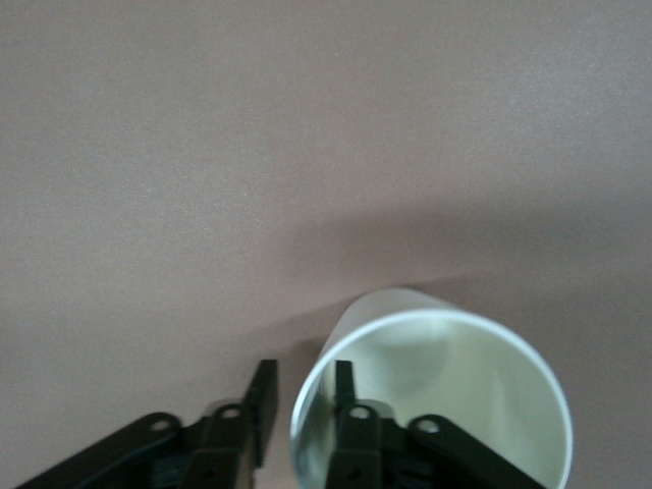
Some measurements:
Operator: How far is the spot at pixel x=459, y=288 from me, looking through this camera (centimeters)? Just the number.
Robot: 18.7
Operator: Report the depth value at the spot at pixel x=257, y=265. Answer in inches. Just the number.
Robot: 7.4
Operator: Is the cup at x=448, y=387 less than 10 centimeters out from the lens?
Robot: no
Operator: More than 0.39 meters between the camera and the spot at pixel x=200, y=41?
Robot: no
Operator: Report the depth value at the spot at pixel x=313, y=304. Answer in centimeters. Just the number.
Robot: 19.0
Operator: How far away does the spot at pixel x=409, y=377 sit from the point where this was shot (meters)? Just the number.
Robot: 0.186
